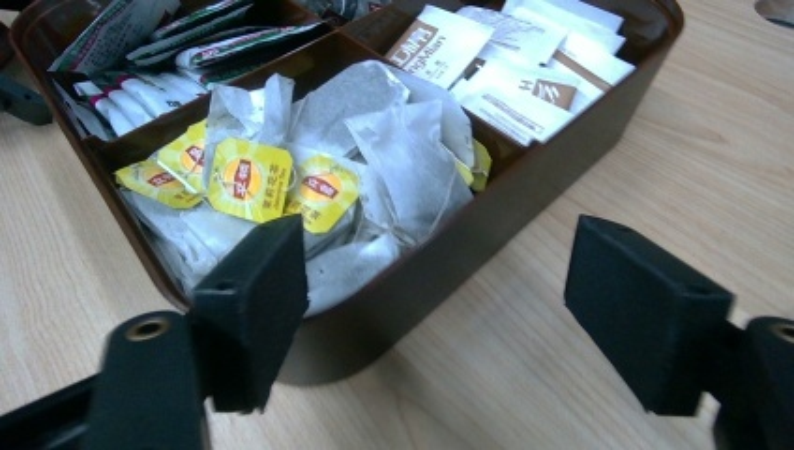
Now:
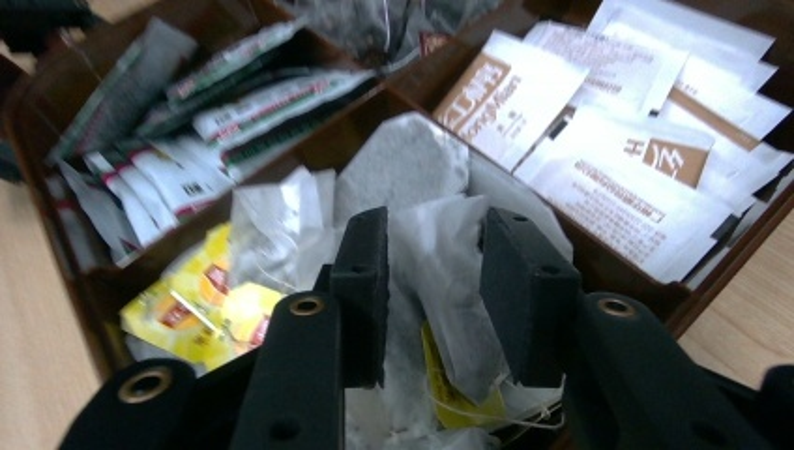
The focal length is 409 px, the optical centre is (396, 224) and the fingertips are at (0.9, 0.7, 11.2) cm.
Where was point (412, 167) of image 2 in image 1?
[365, 95]
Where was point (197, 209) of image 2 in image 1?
[180, 106]
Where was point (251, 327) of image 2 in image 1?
[233, 170]
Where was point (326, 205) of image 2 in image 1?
[286, 103]
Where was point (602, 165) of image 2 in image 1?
[502, 97]
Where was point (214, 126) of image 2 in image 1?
[196, 51]
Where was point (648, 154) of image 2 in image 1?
[535, 89]
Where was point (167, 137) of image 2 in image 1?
[152, 72]
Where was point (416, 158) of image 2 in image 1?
[370, 90]
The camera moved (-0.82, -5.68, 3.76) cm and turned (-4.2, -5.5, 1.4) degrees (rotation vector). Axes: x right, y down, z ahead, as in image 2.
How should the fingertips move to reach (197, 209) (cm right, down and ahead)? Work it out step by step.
Match in image 1: (180, 106)
Lens distortion: small
With the camera's turn undone = (180, 106) rotated by (4.2, 5.5, -1.4) degrees = (221, 84)
Shift in y = 84 - 209 = -125 px
Pixels from centre = 84 - 224 = -140 px
Depth = (focal length * move down - pixels from centre * move ahead) / shift = (409 * (-5.68) - (-140) * 3.76) / (-125) = (-2323.12 - (-526.4)) / (-125) = -1796.72 / (-125) = 14.4 cm
Right of the camera = (x - centre x) * depth / focal length = (197 - 396) * 14.4 / 409 = -7.0 cm
Down from the camera = (y - centre y) * depth / focal length = (209 - 224) * 14.4 / 409 = -0.5 cm
Offset = (right, down, depth) - fingertips = (-7.0, -0.5, 14.4) - (0.9, 0.7, 11.2) = (-7.9, -1.2, 3.2) cm
Between the fingers? no
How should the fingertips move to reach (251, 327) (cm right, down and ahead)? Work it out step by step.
Match in image 1: (233, 170)
Lens distortion: small
With the camera's turn undone = (233, 170) rotated by (4.2, 5.5, -1.4) degrees = (274, 145)
Shift in y = 145 - 327 = -182 px
Pixels from centre = 145 - 224 = -79 px
Depth = (focal length * move down - pixels from centre * move ahead) / shift = (409 * (-5.68) - (-79) * 3.76) / (-182) = (-2323.12 - (-297.04)) / (-182) = -2026.08 / (-182) = 11.1 cm
Right of the camera = (x - centre x) * depth / focal length = (251 - 396) * 11.1 / 409 = -3.9 cm
Down from the camera = (y - centre y) * depth / focal length = (327 - 224) * 11.1 / 409 = 2.8 cm
Offset = (right, down, depth) - fingertips = (-3.9, 2.8, 11.1) - (0.9, 0.7, 11.2) = (-4.8, 2.1, -0.1) cm
Between the fingers? no
